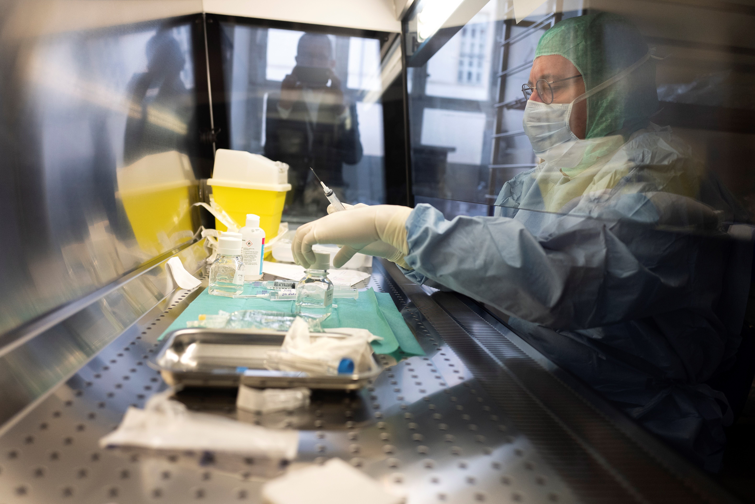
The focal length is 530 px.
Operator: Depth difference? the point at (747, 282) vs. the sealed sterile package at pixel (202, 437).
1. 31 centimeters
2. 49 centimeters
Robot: 1
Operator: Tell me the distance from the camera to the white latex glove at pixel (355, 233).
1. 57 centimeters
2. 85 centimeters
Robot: 2
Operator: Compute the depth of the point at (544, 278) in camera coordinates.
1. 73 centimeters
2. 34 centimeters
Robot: 1
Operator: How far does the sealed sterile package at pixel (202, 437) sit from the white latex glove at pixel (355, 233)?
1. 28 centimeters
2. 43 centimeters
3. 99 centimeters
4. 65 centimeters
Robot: 2
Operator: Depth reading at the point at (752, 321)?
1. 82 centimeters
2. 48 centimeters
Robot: 1
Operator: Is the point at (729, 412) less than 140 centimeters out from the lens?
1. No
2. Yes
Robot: 2
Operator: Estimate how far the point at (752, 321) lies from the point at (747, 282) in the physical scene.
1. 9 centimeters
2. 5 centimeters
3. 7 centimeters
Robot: 3
